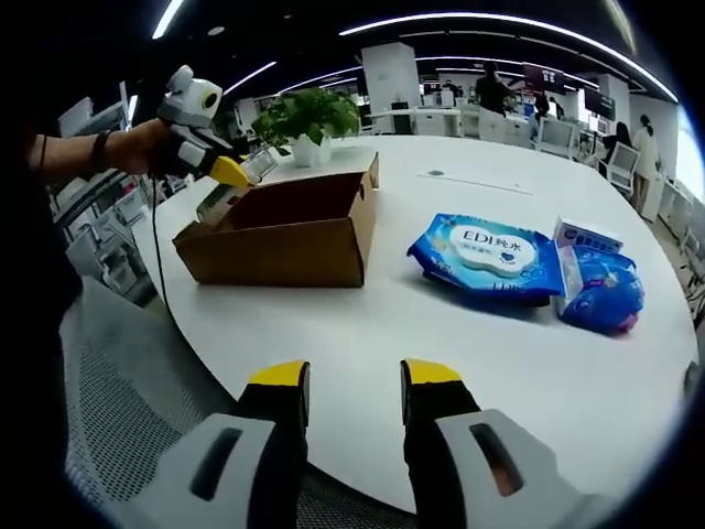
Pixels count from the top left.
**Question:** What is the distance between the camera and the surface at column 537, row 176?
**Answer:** The camera sees the surface at column 537, row 176 at a depth of 47.0 cm.

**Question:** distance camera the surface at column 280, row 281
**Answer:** The surface at column 280, row 281 lies at roughly 29.0 cm from the camera.

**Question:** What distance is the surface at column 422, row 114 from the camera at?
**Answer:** The distance from the camera to the surface at column 422, row 114 is 258.0 cm.

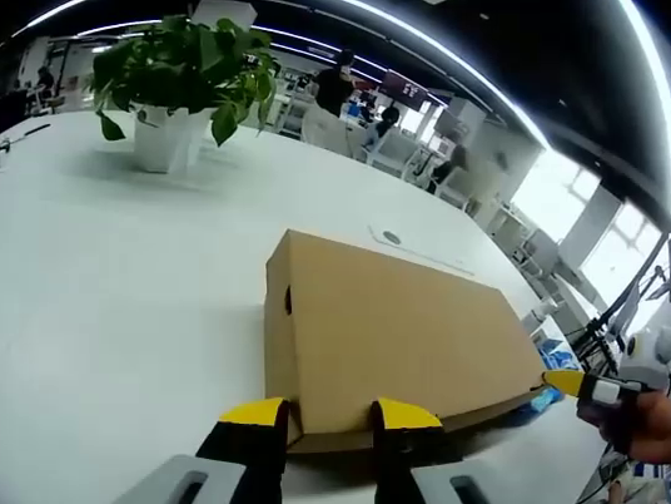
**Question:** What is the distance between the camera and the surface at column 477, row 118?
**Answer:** The camera sees the surface at column 477, row 118 at a depth of 469.1 cm.

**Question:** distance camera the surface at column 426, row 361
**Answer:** The surface at column 426, row 361 lies at roughly 14.7 cm from the camera.

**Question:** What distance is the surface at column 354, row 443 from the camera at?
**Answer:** The distance from the camera to the surface at column 354, row 443 is 11.1 cm.

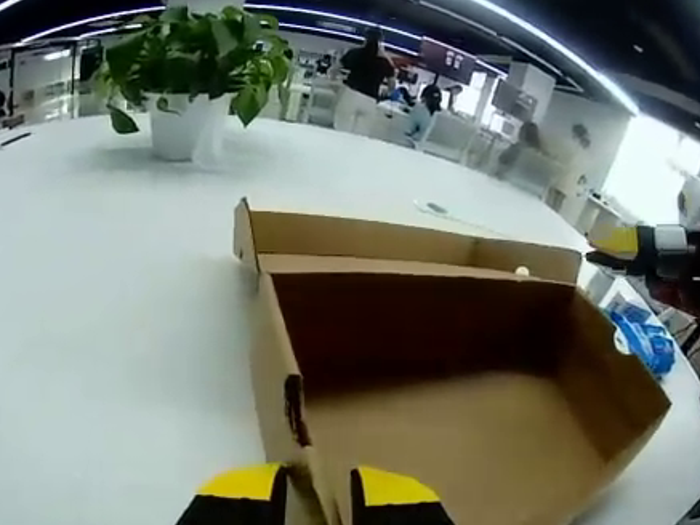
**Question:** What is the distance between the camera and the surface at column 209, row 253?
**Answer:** The camera sees the surface at column 209, row 253 at a depth of 31.7 cm.

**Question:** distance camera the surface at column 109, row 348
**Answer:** The surface at column 109, row 348 lies at roughly 19.0 cm from the camera.

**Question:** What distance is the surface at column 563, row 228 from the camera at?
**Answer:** The distance from the camera to the surface at column 563, row 228 is 92.2 cm.

